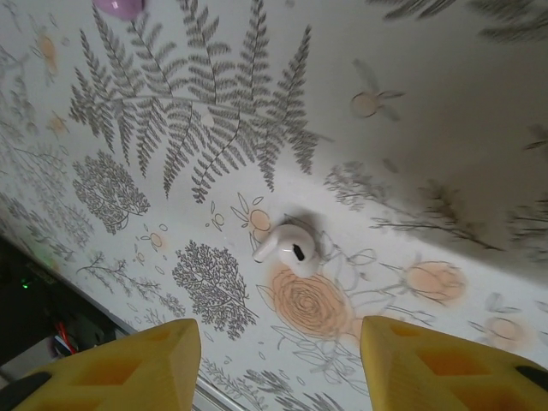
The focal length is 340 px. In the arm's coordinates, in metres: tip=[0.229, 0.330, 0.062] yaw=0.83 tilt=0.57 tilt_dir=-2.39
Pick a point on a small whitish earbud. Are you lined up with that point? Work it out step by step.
Small whitish earbud: pixel (294, 243)
Where the gripper would land: (345, 254)
Offset right in the image ~ -0.016 m
Offset up in the image ~ 0.007 m
Image right, in the arm's axes = (cos(yaw), sin(yaw)) = (cos(0.83), sin(0.83)) = (0.675, 0.738)
Image up, in the arm's axes = (-sin(yaw), cos(yaw)) = (-0.738, 0.675)
Move = offset right * image right + offset up * image up = -0.016 * (0.675, 0.738) + 0.007 * (-0.738, 0.675) = (-0.016, -0.007) m
Target = tip + move = (0.229, 0.330) + (-0.016, -0.007) = (0.213, 0.323) m
Distance to move = sqrt((-0.016)**2 + (-0.007)**2) = 0.017 m
Lined up (within 0.02 m)? 0.017 < 0.02, so yes
